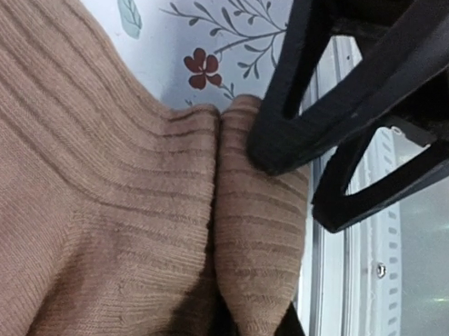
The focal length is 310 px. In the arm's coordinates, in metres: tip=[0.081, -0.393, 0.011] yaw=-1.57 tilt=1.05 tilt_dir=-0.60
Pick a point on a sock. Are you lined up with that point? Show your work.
Sock: pixel (261, 209)
Spot straight below the gripper: (236, 297)
Gap right in the picture ≈ -0.017 m, ignoring height (the point only appears right of the landing spot because of the viewpoint)
Gap up in the picture ≈ 0.028 m
Picture right, in the arm's axes = (cos(yaw), sin(yaw)) = (cos(-1.57), sin(-1.57)) = (0.001, -1.000)
Picture up, in the arm's axes = (-sin(yaw), cos(yaw)) = (1.000, 0.001)
Move = gap right * picture right + gap up * picture up = -0.017 * (0.001, -1.000) + 0.028 * (1.000, 0.001) = (0.028, 0.017) m
Target = tip + move = (0.081, -0.393) + (0.028, 0.017) = (0.109, -0.376) m
Length of the move = sqrt(0.028^2 + 0.017^2) = 0.033 m
Lined up (within 0.02 m)? 0.033 >= 0.02, so no
